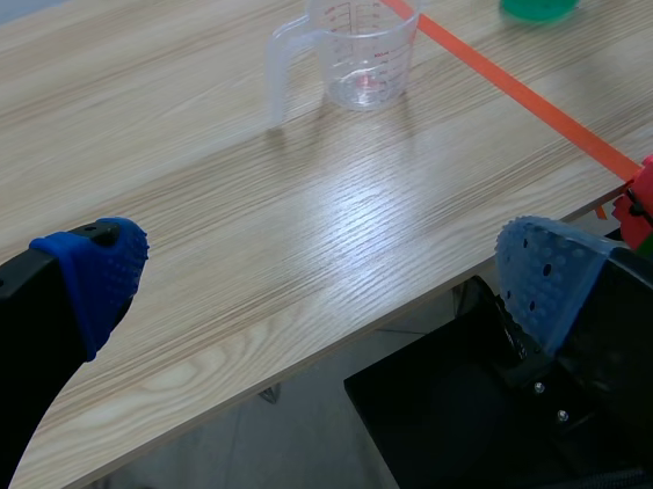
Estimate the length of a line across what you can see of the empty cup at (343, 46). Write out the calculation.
Actual span ≈ 11.6 cm
Endpoints: (267, 46), (413, 46)
Span in pixels = 413 - 267 = 146 px
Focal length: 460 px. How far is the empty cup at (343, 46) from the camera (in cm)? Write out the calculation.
Depth = focal length · actual span / span in pixels = 460 · 11.6 / 146 = 36.5 cm
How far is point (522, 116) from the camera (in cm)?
37.9
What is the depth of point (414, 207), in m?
0.339
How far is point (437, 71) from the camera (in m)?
0.426
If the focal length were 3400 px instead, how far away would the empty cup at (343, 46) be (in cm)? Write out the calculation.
Depth = focal length · actual span / span in pixels = 3400 · 11.6 / 146 = 270.1 cm
